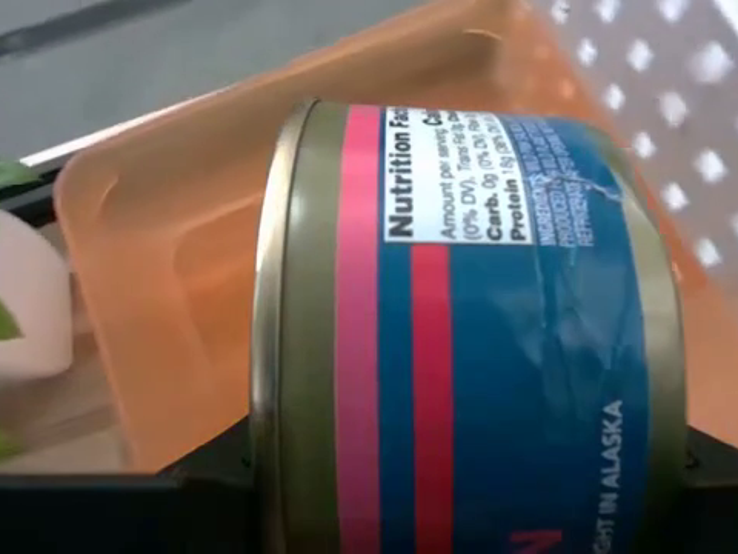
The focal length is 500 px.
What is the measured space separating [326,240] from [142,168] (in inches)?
6.98

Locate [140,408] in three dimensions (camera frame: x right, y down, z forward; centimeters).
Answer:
(-8.2, 4.7, 18.3)

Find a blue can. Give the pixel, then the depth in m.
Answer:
[474,333], 0.050 m

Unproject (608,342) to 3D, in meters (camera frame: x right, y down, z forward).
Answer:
(0.025, 0.007, 0.050)

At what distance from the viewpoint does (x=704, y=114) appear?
0.425ft

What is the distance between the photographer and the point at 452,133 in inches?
2.51

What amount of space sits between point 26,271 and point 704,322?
0.273 meters

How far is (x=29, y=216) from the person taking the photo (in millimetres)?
245

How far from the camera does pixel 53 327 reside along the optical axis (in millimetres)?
201

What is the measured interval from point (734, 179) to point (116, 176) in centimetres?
20.8

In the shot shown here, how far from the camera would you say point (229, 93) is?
0.636 feet

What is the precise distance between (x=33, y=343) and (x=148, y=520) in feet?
0.599

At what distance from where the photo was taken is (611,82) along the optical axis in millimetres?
163

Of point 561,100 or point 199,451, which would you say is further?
point 561,100

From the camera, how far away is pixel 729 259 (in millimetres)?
141

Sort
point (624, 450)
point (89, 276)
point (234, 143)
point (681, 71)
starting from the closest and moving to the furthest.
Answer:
point (624, 450) → point (681, 71) → point (89, 276) → point (234, 143)

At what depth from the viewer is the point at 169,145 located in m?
0.197

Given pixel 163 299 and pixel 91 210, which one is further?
pixel 163 299
